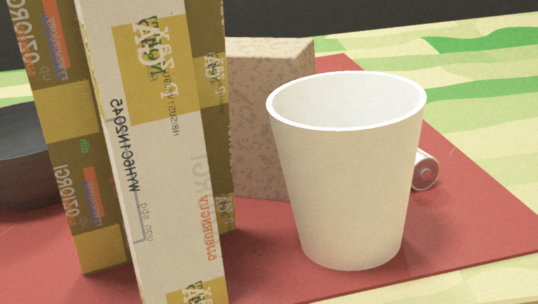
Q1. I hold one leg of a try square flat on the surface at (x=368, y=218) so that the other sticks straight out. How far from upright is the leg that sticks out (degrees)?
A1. 82°.

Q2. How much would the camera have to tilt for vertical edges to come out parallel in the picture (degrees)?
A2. 26°.

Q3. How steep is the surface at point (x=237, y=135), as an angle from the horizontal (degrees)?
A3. 90°.

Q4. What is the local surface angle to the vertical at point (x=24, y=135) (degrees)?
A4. 21°.

